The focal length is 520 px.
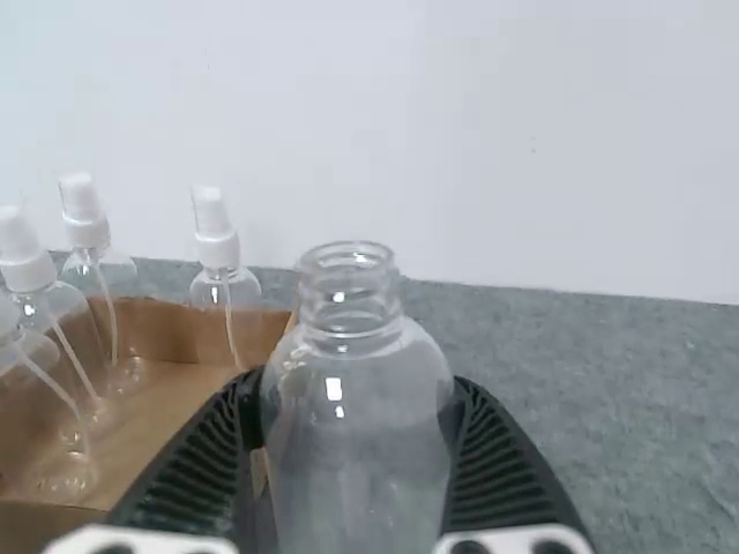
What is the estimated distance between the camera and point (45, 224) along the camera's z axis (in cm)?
50.4

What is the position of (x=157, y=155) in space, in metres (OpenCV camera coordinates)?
(-0.194, -0.107, 0.454)

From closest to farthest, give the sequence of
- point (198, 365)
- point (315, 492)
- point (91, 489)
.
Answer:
point (315, 492) < point (91, 489) < point (198, 365)

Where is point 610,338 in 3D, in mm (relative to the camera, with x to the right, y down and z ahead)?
(180, 48, 409)

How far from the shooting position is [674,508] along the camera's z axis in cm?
28.6

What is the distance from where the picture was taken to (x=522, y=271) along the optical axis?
0.467 metres

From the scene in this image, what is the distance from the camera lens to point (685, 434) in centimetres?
33.1

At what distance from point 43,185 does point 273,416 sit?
0.482 metres

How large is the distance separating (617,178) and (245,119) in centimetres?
30.4

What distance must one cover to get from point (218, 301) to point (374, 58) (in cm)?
21.9

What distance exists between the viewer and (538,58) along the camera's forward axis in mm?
383

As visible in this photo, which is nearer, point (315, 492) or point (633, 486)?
point (315, 492)

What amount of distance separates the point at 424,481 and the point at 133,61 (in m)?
0.423

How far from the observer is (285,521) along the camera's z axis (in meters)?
0.120

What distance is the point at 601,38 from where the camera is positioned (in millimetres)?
374

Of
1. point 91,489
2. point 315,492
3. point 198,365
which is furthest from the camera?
point 198,365

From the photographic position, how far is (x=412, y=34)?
38.0cm

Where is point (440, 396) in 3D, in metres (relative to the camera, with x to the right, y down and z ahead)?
(0.013, 0.027, 0.117)

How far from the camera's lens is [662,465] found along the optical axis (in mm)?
310

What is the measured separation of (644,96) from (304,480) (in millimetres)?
390

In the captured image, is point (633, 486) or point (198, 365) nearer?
point (633, 486)

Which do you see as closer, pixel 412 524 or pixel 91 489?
pixel 412 524

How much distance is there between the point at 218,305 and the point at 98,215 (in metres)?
0.084
